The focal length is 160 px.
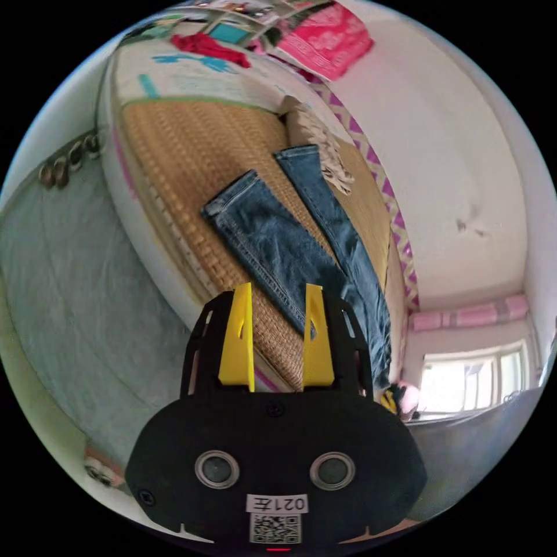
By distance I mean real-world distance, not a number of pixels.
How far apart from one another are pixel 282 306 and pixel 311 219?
12.09 inches

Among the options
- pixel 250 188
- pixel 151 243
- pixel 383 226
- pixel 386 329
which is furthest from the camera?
pixel 383 226

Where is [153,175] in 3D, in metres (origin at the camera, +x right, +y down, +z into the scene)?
(-0.204, -0.175, 0.178)

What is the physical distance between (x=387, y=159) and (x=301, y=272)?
249.8 centimetres

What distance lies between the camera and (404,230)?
200.1 centimetres

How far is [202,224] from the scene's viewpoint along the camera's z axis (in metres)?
0.237

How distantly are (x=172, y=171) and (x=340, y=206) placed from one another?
650 mm

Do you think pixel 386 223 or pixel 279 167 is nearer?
pixel 279 167

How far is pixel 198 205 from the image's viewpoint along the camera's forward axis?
23.7cm

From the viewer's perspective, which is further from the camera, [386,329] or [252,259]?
[386,329]

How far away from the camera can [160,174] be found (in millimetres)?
187

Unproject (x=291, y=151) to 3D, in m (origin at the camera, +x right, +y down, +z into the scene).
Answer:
(0.035, -0.425, 0.419)

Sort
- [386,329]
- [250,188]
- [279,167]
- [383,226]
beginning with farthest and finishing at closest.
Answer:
[383,226]
[386,329]
[279,167]
[250,188]

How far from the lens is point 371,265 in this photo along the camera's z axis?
819mm

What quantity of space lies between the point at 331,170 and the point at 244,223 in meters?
0.586

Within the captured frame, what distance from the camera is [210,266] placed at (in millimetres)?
240

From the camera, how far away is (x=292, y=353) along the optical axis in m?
0.324

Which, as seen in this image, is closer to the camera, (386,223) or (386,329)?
(386,329)

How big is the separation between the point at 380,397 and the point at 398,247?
2.218 metres

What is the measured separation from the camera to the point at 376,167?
1.704 metres

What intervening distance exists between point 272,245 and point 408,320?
343.5 cm

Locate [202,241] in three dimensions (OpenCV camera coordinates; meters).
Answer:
(-0.123, -0.069, 0.235)

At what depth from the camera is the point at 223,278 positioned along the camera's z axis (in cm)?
25.2
